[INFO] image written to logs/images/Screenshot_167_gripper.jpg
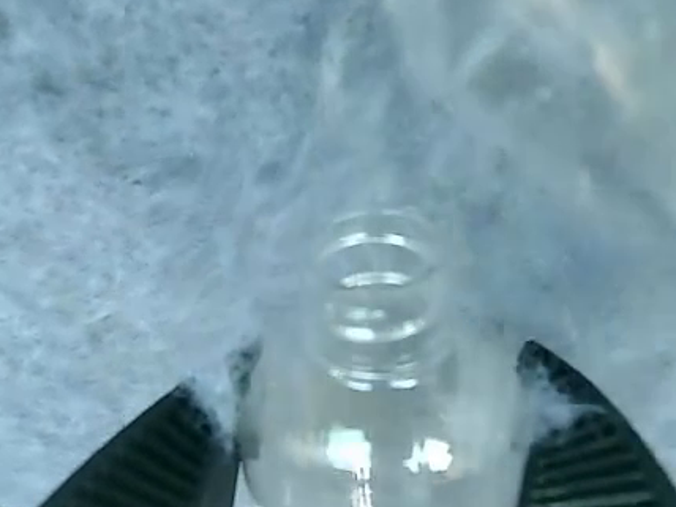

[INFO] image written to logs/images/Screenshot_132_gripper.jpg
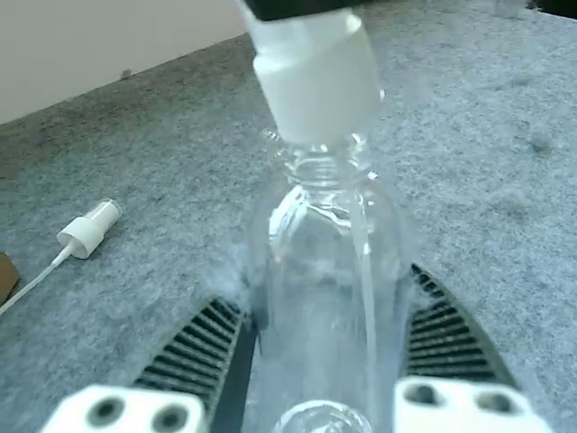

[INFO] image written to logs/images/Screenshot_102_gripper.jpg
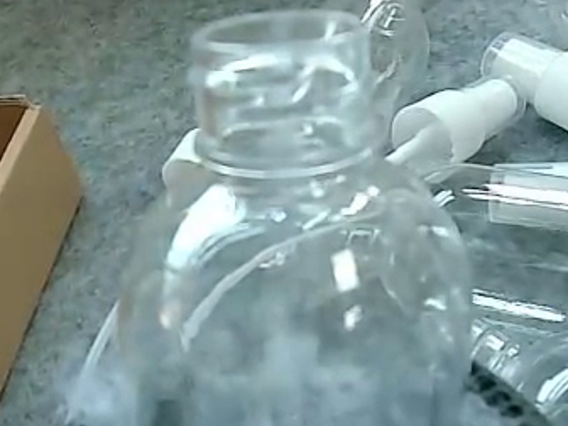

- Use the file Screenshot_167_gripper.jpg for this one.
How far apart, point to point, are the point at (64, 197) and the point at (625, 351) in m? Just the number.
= 0.105
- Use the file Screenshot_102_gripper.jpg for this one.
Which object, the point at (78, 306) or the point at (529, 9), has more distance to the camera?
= point at (529, 9)
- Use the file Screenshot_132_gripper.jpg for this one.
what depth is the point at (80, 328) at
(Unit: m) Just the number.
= 0.231
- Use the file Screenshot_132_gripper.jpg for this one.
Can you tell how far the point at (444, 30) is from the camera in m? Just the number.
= 0.500
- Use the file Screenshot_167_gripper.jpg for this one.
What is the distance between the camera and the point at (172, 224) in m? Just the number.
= 0.130
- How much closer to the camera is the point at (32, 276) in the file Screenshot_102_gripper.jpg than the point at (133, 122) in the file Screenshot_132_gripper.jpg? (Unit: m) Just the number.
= 0.145
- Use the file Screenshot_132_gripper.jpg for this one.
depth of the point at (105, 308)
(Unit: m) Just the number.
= 0.239
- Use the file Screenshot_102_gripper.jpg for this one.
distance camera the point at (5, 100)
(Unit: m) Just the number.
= 0.248
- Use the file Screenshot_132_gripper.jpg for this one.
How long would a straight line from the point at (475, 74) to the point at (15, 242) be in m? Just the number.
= 0.434
